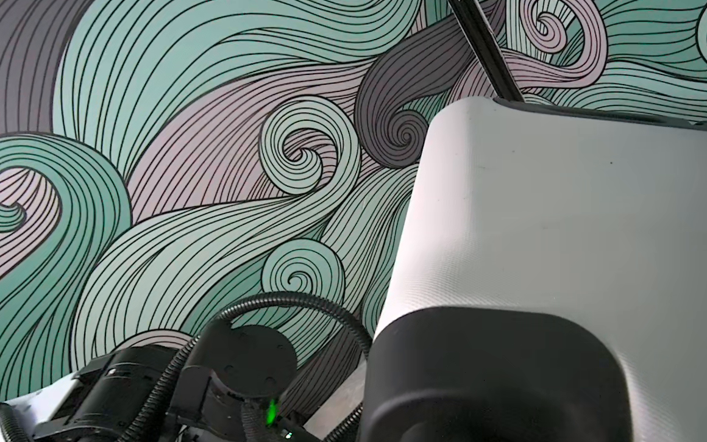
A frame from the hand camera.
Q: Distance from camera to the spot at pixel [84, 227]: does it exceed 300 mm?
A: yes
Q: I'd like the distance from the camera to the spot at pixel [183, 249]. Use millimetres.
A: approximately 690 mm
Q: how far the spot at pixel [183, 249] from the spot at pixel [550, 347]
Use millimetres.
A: approximately 668 mm
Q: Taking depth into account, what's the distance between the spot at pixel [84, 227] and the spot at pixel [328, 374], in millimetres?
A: approximately 448 mm
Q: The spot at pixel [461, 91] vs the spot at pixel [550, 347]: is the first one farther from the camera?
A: yes
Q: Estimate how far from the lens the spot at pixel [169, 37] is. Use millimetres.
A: approximately 625 mm
